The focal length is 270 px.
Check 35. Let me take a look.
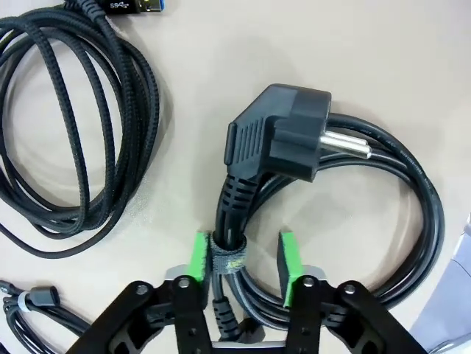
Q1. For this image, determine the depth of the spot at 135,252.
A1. Approximately 15.7 cm.

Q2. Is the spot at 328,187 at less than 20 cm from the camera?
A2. Yes.

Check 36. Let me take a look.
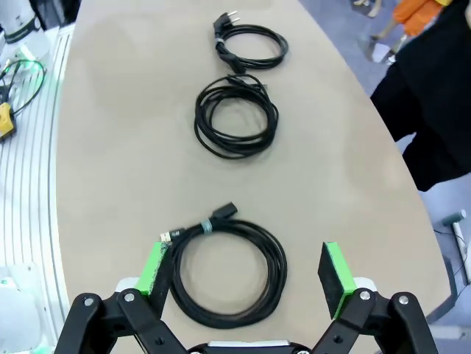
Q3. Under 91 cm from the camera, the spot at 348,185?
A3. Yes.

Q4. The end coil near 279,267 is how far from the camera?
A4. Its depth is about 33.5 cm.

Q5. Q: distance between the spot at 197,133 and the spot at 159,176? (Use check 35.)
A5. ~3.1 cm

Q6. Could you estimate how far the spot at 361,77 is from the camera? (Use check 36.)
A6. Looks like 177.8 cm.

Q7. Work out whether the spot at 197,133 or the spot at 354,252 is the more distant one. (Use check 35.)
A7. That would be the spot at 354,252.

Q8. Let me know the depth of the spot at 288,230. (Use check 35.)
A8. Approximately 14.6 cm.

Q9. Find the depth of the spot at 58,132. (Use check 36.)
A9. Roughly 39.5 cm from the viewpoint.

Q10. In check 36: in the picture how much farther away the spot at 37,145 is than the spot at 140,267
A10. by 21.0 cm

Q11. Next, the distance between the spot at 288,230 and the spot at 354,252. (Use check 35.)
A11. Approximately 4.8 cm.

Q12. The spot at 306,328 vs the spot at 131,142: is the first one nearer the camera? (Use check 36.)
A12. Yes.

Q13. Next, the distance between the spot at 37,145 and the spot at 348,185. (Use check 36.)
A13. Around 70.4 cm.

